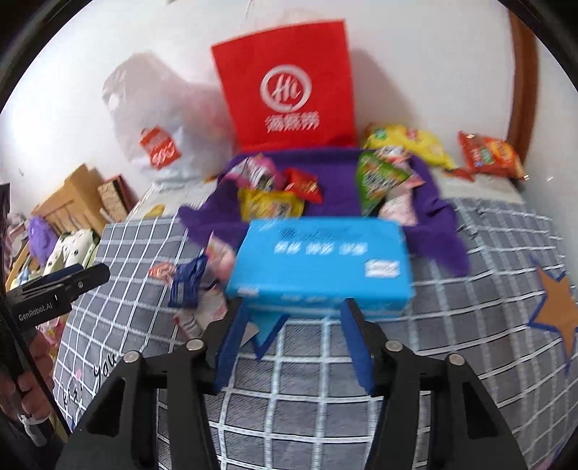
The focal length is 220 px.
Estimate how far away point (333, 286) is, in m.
0.169
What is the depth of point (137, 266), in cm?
29.9
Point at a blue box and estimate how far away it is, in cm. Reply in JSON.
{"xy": [296, 266], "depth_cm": 18.5}
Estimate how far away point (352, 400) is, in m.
0.150
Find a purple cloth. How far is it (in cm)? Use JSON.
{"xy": [434, 239], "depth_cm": 21.4}
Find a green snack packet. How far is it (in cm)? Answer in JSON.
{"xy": [376, 176], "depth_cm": 24.8}
